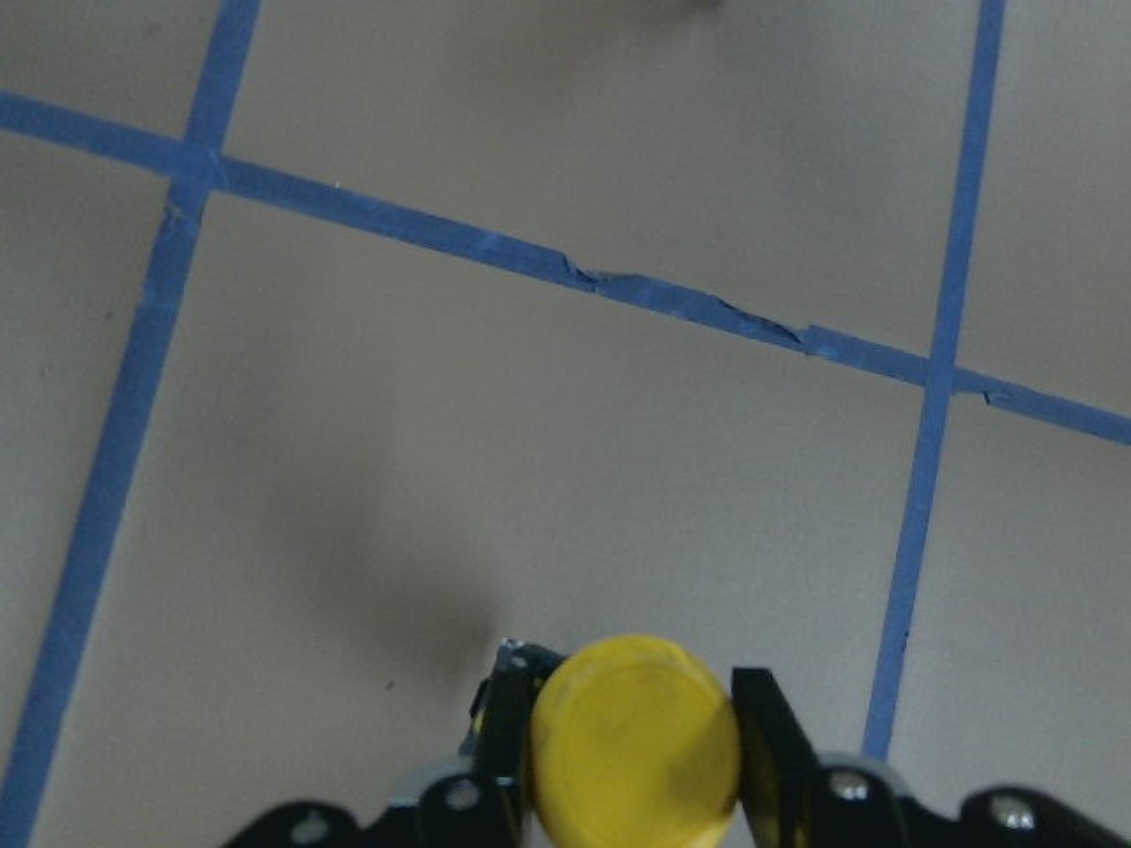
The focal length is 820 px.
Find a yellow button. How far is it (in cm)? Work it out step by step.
Position in the image: (633, 728)
Edges: (532, 742), (737, 742)
Apparent size = 737 − 532 = 205 px
True size ≈ 3.5 cm
Depth = focal length × true size ÷ apparent size = 820 × 3.5 ÷ 205 = 14.0 cm
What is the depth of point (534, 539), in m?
0.24
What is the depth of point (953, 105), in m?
0.28
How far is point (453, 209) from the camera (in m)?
0.24
